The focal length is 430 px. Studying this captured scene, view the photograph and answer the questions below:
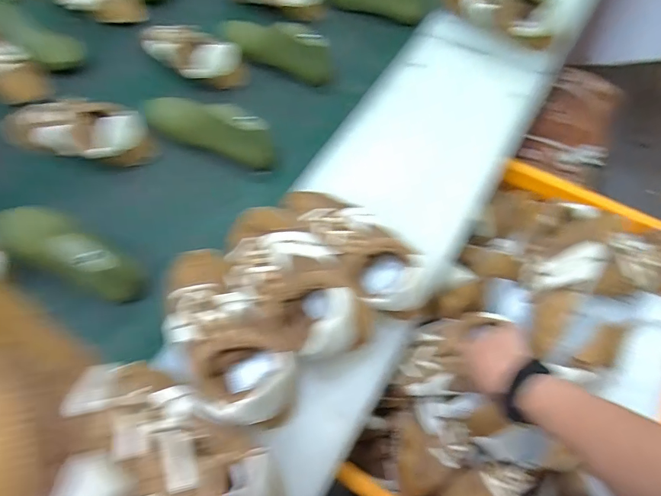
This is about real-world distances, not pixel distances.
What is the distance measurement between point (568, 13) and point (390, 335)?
0.788 metres

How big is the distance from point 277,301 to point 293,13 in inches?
28.16

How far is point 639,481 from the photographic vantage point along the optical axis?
290 millimetres

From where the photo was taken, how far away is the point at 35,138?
2.377 feet

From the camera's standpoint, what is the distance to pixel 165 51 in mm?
826

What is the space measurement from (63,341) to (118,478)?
0.064 meters

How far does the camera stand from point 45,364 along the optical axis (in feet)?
0.602

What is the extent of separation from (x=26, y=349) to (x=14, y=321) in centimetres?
1.5

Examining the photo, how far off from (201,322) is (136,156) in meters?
0.390

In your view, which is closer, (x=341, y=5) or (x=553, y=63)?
(x=553, y=63)

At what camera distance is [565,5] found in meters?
0.852

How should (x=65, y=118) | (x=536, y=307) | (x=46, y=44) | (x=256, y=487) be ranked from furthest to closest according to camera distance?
(x=46, y=44) > (x=65, y=118) > (x=536, y=307) > (x=256, y=487)

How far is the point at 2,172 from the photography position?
728 millimetres

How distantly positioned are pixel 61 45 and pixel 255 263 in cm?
73.9

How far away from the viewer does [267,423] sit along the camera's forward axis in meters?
0.455

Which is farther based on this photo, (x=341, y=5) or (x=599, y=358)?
(x=341, y=5)

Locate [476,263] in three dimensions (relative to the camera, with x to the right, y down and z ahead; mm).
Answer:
(233, 25, 661)

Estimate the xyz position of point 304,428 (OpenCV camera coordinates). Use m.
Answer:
(-0.027, 0.201, 0.478)

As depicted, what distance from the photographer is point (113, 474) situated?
0.596ft

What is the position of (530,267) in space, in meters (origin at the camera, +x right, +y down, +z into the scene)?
(0.260, 0.026, 0.536)

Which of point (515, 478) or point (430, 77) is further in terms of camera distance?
point (430, 77)

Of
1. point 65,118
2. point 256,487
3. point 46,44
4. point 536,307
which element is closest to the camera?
point 256,487

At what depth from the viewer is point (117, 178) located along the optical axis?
73.9 centimetres
